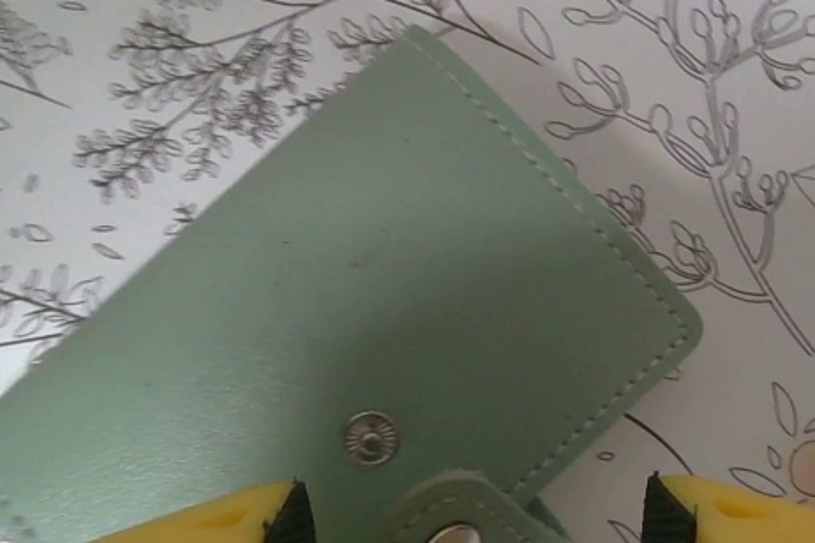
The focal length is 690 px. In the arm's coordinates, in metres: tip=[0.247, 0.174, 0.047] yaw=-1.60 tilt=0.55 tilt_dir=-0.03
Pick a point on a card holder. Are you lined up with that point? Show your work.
Card holder: pixel (360, 337)
Going straight down, the gripper lands at: (479, 492)
Offset right in the picture ≈ -0.018 m
Offset up in the picture ≈ 0.024 m
Picture right, in the arm's axes = (cos(yaw), sin(yaw)) = (cos(-1.60), sin(-1.60)) = (-0.029, -1.000)
Picture up, in the arm's axes = (-sin(yaw), cos(yaw)) = (1.000, -0.029)
Move = offset right × picture right + offset up × picture up = -0.018 × (-0.029, -1.000) + 0.024 × (1.000, -0.029) = (0.025, 0.017) m
Goal = tip + move = (0.247, 0.174) + (0.025, 0.017) = (0.272, 0.191) m
Distance to move = √(0.025² + 0.017²) = 0.030 m
Lined up (within 0.02 m)? 0.030 ≥ 0.02, so no
